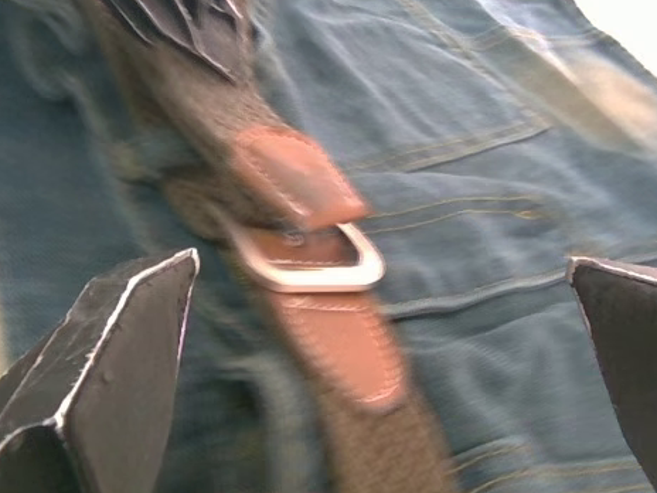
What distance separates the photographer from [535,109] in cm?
30.1

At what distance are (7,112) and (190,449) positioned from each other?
0.12 m

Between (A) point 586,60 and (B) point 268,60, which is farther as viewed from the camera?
(A) point 586,60

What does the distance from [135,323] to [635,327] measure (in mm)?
73

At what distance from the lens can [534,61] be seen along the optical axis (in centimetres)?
34.5

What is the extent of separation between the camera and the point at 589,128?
31.7 cm

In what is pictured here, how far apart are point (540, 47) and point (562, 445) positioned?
0.29 m

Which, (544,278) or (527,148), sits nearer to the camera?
(544,278)

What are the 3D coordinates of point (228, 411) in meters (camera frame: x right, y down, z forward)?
(-0.022, 0.036, 0.127)

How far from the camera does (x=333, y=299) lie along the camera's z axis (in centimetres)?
14.6

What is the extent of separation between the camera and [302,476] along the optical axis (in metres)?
0.12

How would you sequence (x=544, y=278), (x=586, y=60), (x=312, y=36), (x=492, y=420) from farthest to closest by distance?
(x=586, y=60) > (x=312, y=36) > (x=544, y=278) > (x=492, y=420)

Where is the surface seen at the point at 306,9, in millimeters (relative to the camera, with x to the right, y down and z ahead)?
(-11, -116, 263)

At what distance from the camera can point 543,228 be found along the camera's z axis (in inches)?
8.89

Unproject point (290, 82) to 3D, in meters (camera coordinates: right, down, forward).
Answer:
(-0.015, -0.067, 0.225)

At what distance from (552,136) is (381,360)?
20.3cm

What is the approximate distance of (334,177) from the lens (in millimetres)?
161

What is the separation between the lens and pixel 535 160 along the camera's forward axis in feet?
0.86

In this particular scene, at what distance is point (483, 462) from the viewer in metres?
0.15

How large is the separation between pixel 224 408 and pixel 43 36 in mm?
134

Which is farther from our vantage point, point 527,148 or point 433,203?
point 527,148

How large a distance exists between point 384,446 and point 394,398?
0.040 ft

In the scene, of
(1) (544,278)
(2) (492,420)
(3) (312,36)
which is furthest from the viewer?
(3) (312,36)
